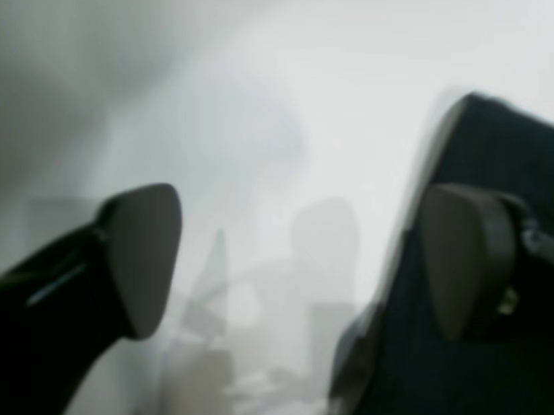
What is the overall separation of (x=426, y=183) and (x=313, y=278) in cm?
6.7

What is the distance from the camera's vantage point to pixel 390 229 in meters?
0.161

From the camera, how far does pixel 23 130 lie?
0.176m

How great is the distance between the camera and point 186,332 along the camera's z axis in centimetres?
16.9

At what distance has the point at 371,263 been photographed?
16.1cm

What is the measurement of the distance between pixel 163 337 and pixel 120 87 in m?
0.115

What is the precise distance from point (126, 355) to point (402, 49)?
0.188m

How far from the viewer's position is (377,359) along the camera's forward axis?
0.162m

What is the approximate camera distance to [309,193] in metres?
0.164

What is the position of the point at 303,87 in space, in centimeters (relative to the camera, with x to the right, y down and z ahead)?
(1.2, -5.4, 16.5)

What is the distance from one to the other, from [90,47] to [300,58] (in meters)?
0.095

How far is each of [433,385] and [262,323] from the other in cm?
8.3

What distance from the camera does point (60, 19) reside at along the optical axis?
0.572 feet

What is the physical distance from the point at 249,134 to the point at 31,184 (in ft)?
0.333

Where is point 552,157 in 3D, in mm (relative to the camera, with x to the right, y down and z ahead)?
(126, -23, 157)

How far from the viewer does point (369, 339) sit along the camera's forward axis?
6.40 inches

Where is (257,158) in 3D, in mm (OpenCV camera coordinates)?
(-8, -22, 166)

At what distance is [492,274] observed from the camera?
6.6 centimetres
